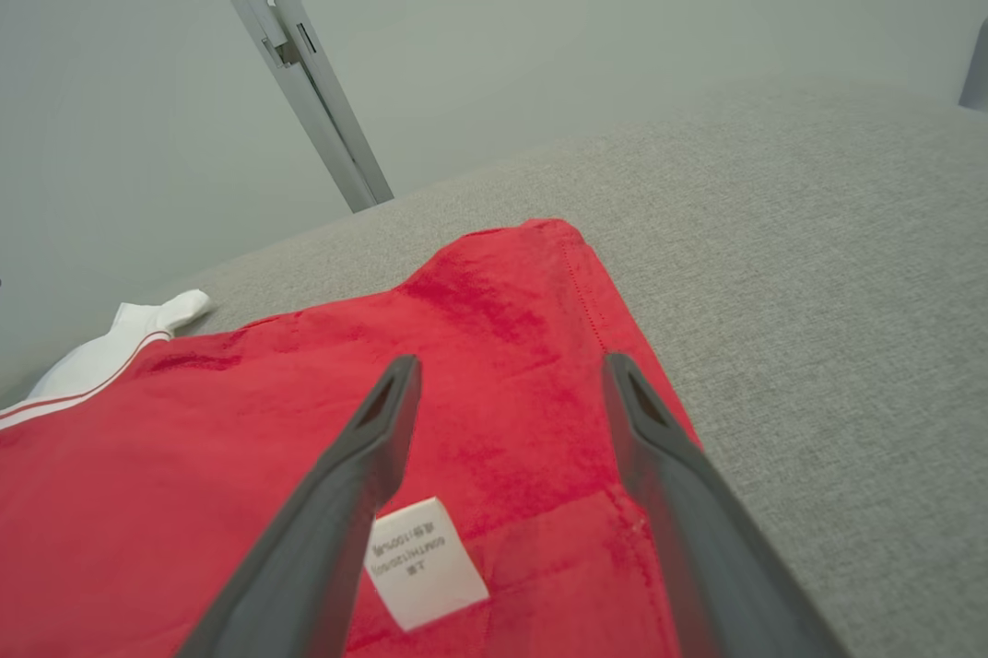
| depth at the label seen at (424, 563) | 12 centimeters |
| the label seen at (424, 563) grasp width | 3 centimeters |
